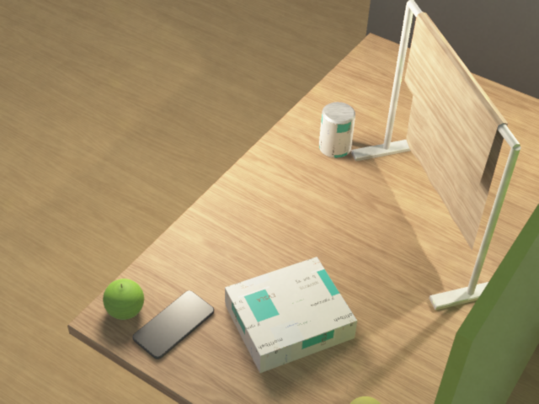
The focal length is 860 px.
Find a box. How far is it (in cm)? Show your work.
Pixel: (290, 314)
Endpoints: (239, 331), (339, 294)
Size in the image = sqrt((339 - 239)^2 + (331 - 294)^2) = 107 px
Real size ≈ 20.0 cm
Depth = focal length * real size / size in the image = 860 * 20.0 / 107 = 160.7 cm
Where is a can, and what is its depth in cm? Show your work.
Pixel: (337, 130)
Endpoints: (334, 157), (339, 102)
Size in the image = sqrt((339 - 334)^2 + (157 - 102)^2) = 55 px
Real size ≈ 12.5 cm
Depth = focal length * real size / size in the image = 860 * 12.5 / 55 = 195.5 cm
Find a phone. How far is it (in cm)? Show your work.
Pixel: (173, 324)
Endpoints: (144, 349), (202, 299)
Size in the image = sqrt((202 - 144)^2 + (349 - 299)^2) = 77 px
Real size ≈ 15.1 cm
Depth = focal length * real size / size in the image = 860 * 15.1 / 77 = 168.6 cm
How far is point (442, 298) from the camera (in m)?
1.672
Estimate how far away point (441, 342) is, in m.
1.614
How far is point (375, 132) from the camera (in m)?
2.022
